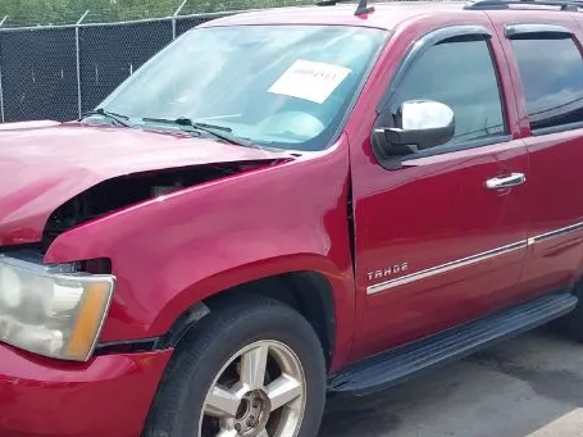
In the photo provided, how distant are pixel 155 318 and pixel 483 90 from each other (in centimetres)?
223

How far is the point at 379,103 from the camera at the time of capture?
3626mm

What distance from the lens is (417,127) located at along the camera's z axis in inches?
137

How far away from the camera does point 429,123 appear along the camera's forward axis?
3504 millimetres

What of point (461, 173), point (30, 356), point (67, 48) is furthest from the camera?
point (67, 48)

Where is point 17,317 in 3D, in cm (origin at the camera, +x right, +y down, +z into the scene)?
(-86, 31, 263)

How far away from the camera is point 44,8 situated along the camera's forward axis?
67265 millimetres

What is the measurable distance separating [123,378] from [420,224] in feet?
5.21

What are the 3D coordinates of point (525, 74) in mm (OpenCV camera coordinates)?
(1188, -724, 4468)

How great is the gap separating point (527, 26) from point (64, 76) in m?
11.5

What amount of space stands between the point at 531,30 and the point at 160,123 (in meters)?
2.05

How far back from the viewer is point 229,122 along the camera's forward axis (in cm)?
375

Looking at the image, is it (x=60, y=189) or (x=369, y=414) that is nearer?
(x=60, y=189)

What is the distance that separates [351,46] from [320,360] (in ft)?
4.65

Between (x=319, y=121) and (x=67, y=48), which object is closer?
(x=319, y=121)

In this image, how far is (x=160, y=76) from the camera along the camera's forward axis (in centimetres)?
441

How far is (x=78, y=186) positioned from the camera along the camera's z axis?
110 inches

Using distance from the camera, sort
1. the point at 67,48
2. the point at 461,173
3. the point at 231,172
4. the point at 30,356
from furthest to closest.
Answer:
the point at 67,48
the point at 461,173
the point at 231,172
the point at 30,356

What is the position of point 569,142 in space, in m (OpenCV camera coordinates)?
(1.46, -0.39, 4.60)

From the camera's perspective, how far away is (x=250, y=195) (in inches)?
121

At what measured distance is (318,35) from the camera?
4.04 metres

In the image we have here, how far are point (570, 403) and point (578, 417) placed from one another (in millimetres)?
187

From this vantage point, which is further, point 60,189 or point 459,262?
point 459,262
